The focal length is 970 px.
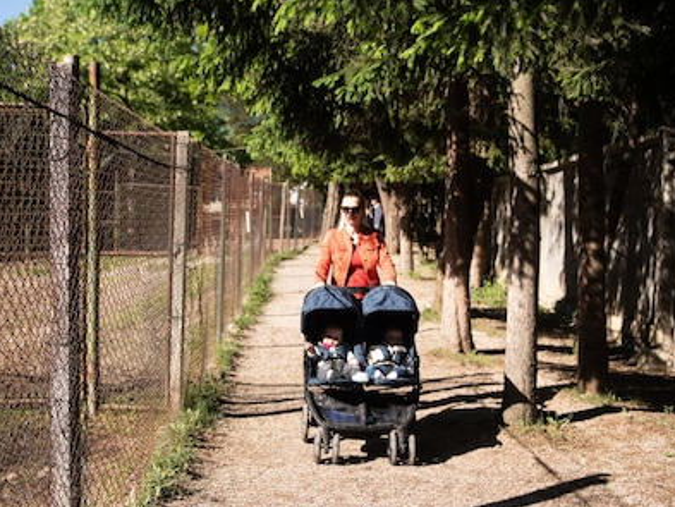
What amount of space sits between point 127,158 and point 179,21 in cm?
291

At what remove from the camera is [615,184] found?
13020 millimetres

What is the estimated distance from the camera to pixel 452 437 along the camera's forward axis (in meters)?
8.04

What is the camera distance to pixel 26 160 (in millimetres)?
4072

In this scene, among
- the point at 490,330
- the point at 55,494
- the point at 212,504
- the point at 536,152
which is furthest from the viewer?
the point at 490,330

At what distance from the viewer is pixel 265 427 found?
8.25m

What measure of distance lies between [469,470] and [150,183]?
3421 mm

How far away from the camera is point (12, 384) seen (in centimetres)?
565

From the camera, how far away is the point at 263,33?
9.41 metres

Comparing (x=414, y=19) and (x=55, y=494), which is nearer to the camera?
(x=55, y=494)

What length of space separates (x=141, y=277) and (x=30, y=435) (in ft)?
8.25

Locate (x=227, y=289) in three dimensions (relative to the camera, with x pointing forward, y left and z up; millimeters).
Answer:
(13955, 1588, -520)

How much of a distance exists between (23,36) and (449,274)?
1687 centimetres

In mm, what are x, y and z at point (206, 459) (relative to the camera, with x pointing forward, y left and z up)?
(7026, 955, -1511)

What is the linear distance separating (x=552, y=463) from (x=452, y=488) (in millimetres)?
1071

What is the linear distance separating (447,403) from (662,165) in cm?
438

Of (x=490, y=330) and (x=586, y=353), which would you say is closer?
(x=586, y=353)

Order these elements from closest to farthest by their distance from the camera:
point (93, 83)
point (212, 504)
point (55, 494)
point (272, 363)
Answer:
point (55, 494), point (212, 504), point (93, 83), point (272, 363)

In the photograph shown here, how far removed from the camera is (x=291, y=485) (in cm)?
643

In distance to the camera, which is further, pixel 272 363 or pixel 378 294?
pixel 272 363

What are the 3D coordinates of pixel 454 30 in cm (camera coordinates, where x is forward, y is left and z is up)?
(577, -67, 130)

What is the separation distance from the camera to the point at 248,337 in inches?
544

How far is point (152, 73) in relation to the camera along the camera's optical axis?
935 inches
